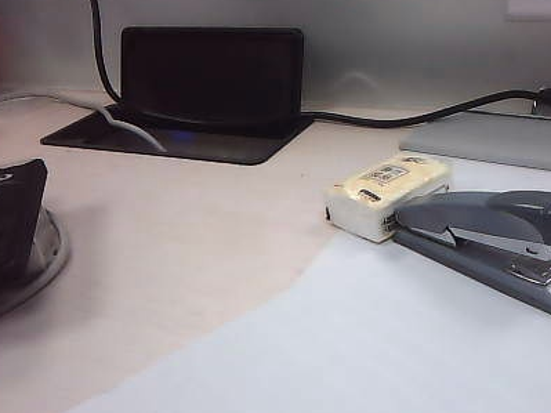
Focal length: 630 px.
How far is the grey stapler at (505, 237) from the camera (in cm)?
36.8
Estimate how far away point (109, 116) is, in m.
0.665
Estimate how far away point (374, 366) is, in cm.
32.1
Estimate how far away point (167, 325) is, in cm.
36.8
